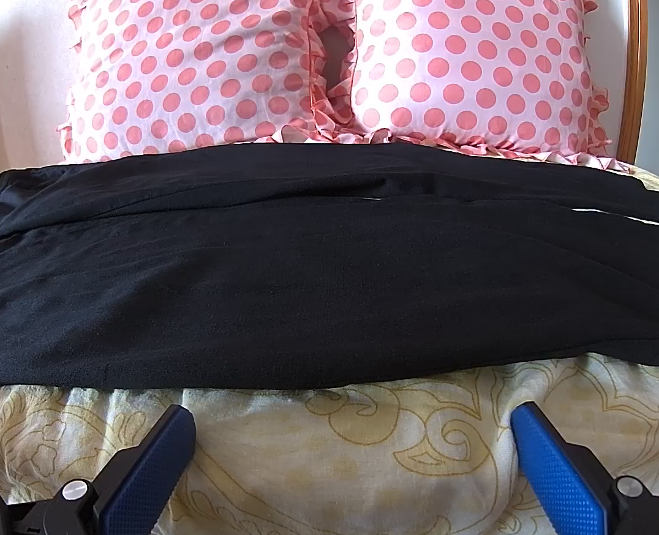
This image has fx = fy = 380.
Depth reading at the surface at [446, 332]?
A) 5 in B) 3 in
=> A
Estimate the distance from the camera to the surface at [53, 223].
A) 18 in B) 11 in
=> B
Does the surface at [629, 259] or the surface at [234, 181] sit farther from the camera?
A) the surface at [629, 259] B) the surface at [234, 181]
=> B
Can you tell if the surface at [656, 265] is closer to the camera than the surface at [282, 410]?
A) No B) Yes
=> A
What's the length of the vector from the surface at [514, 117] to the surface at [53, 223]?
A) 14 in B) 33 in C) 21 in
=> C
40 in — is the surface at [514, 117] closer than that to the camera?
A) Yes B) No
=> A
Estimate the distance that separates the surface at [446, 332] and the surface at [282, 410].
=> 2 in
